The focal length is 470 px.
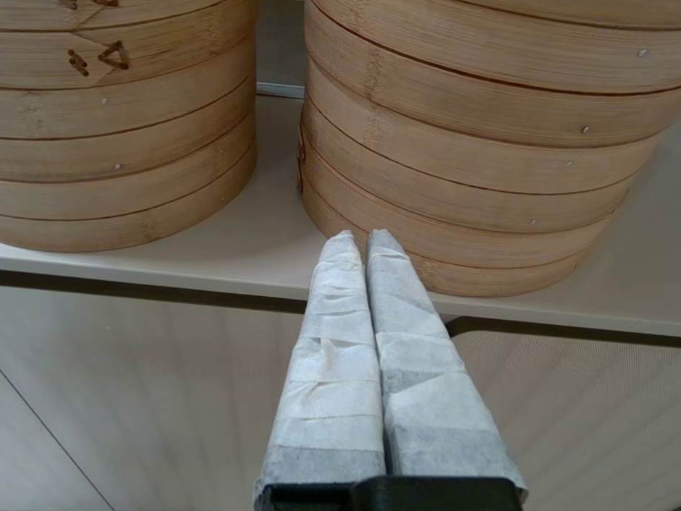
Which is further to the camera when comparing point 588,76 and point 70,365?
point 70,365

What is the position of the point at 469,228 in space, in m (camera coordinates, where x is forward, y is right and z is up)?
(0.282, 0.076, 0.016)

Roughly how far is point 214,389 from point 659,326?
14.25 inches

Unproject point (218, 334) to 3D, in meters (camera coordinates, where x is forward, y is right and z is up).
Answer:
(0.368, -0.098, -0.063)

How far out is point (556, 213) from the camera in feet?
0.905

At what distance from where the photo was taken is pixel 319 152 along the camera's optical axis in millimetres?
324

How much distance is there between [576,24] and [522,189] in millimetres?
85

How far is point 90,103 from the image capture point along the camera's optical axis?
26.5cm

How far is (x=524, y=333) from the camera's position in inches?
13.46

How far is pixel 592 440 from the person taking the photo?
47.1 cm

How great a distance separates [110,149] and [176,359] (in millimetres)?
192

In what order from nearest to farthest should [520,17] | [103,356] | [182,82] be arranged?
[520,17] → [182,82] → [103,356]

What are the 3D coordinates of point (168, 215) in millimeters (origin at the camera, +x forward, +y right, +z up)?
(347, -130, 30)

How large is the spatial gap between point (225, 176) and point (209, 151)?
31 millimetres

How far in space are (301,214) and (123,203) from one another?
0.135 m

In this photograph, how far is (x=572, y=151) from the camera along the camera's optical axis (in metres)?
0.246

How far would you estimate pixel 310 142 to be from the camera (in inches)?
13.11

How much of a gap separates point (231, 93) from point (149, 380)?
27.0 cm

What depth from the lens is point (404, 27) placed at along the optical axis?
22.6cm

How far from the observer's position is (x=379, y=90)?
25.4 centimetres

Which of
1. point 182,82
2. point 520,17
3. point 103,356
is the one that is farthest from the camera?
point 103,356

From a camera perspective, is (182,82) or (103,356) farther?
(103,356)
